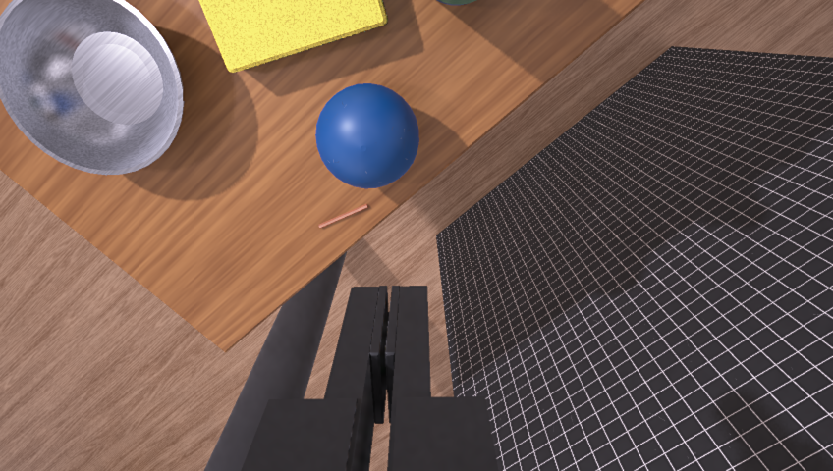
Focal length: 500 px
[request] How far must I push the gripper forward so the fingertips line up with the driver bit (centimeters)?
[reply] roughly 22.4 cm
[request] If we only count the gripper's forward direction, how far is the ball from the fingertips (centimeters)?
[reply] roughly 16.3 cm
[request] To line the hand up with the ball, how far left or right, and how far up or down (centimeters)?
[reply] left 2.1 cm / up 1.9 cm
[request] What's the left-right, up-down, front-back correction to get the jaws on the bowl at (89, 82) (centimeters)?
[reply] left 21.4 cm / up 4.2 cm / forward 22.3 cm
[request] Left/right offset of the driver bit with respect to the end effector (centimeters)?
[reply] left 4.9 cm
